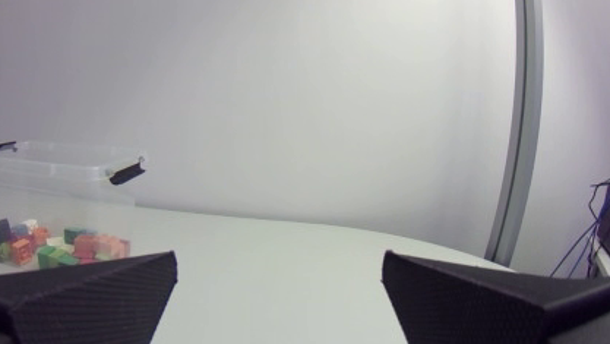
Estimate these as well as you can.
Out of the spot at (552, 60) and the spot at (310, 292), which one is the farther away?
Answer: The spot at (552, 60)
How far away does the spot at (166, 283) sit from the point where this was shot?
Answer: Roughly 3.9in
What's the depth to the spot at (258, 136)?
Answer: Roughly 30.8in
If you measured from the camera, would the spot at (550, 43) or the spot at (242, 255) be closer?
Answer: The spot at (242, 255)
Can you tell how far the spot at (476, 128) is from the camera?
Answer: Roughly 33.3in
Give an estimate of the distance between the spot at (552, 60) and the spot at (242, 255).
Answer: Roughly 43.2in
